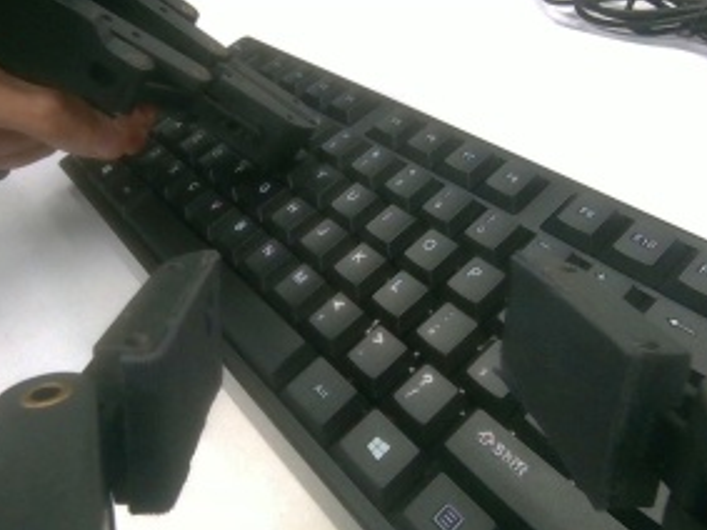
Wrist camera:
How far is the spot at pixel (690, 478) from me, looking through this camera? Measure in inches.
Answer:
2.7 inches or so.
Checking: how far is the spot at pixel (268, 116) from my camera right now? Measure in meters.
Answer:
Roughly 0.210 meters.
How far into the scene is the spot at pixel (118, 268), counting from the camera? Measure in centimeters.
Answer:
Estimated at 23.3 centimeters.
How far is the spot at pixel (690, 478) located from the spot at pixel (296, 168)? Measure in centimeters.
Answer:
17.7 centimeters or so.
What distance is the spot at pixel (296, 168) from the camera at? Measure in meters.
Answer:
Looks like 0.221 meters.
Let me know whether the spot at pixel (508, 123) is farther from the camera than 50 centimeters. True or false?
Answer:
false
